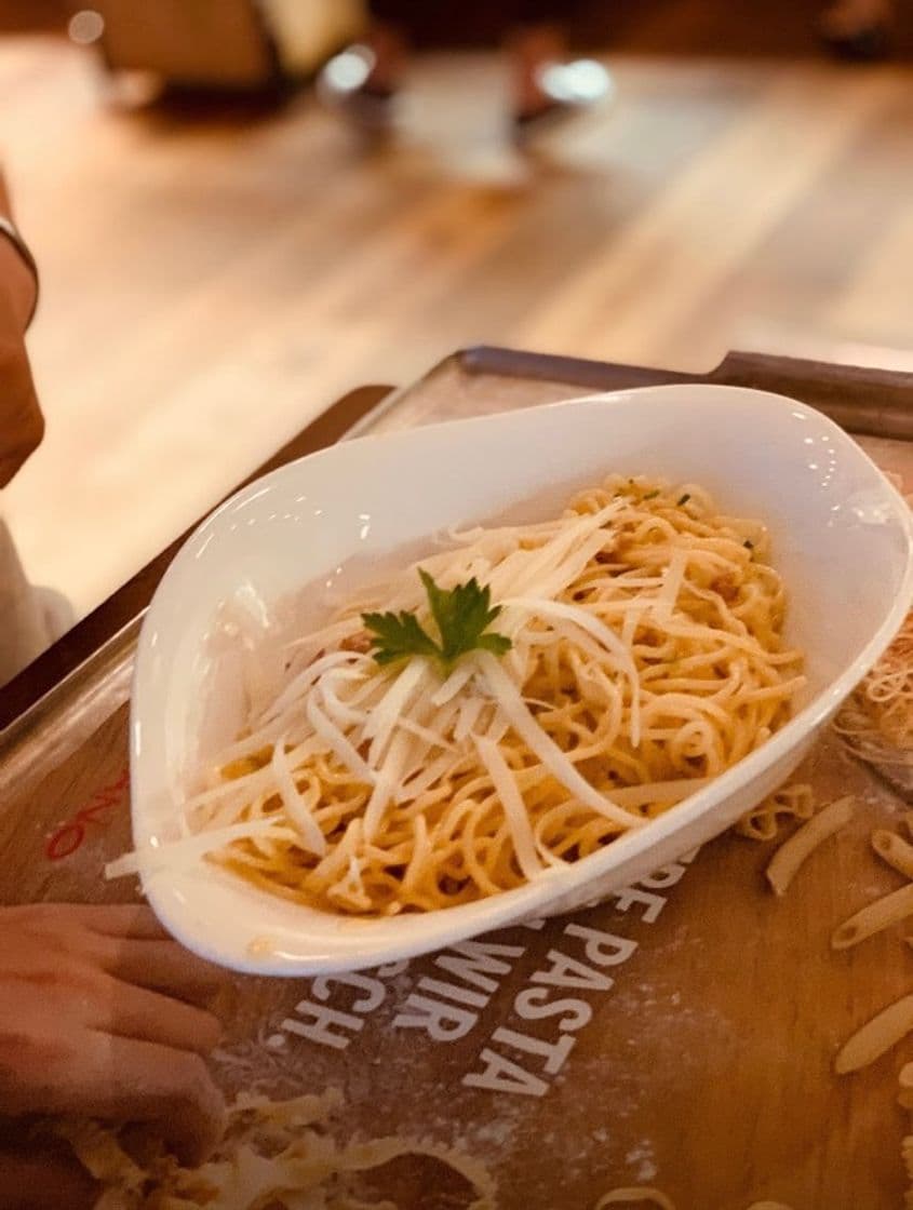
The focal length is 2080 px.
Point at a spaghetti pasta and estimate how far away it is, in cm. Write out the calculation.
Location: (514, 718)
Edges: (122, 869), (776, 574)
Apparent size = sqrt((776 - 122)**2 + (869 - 574)**2) = 717 px
Actual size ~ 21.8 cm
Distance = focal length * actual size / apparent size = 2080 * 21.8 / 717 = 63.2 cm
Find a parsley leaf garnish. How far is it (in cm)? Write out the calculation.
Location: (450, 621)
Edges: (371, 639), (498, 615)
Apparent size = sqrt((498 - 371)**2 + (639 - 615)**2) = 129 px
Actual size ~ 3.9 cm
Distance = focal length * actual size / apparent size = 2080 * 3.9 / 129 = 62.9 cm
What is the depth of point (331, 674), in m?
0.640
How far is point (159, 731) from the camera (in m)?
0.625
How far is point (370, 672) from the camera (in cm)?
64.3
